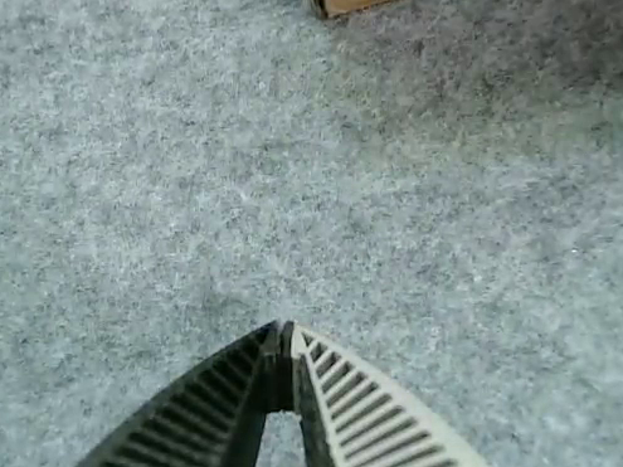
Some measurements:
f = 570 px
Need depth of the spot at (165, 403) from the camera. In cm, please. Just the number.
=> 9.6
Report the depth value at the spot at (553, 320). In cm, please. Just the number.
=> 13.4
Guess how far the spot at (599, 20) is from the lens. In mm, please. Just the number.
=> 149
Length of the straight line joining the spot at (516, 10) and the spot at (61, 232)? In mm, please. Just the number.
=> 135
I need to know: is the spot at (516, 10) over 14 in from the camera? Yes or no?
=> no
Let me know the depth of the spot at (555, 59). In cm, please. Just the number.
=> 14.8
